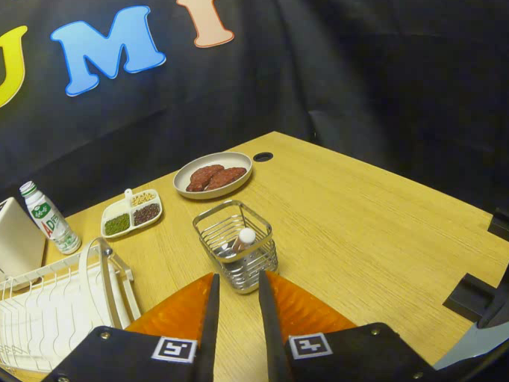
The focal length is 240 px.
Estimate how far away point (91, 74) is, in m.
0.62
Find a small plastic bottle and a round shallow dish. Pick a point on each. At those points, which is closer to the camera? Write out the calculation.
Small plastic bottle: pixel (48, 217), depth ≈ 37.5 cm
Round shallow dish: pixel (230, 159), depth ≈ 63.4 cm
Comparison: 37.5 < 63.4
Answer: small plastic bottle
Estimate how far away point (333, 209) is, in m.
0.39
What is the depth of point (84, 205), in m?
0.72
